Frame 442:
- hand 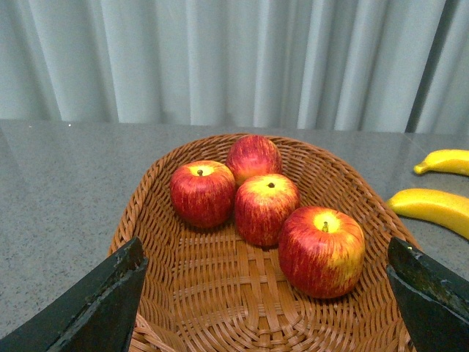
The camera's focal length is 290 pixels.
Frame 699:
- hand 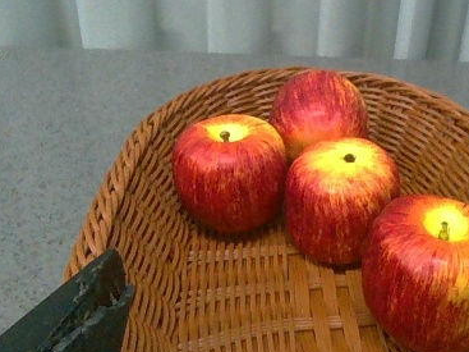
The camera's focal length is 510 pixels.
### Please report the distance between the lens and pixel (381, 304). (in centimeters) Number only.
23.3

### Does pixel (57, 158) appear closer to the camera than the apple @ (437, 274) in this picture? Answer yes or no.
No.

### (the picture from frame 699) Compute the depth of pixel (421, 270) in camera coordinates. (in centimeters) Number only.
21.1

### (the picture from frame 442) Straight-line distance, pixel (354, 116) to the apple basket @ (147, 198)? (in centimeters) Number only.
52.1

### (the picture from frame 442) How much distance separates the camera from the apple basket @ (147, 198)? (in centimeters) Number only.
28.8

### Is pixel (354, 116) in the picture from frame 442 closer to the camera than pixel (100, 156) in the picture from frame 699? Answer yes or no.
No.

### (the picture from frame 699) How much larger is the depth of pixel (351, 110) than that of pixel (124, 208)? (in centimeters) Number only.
5.4

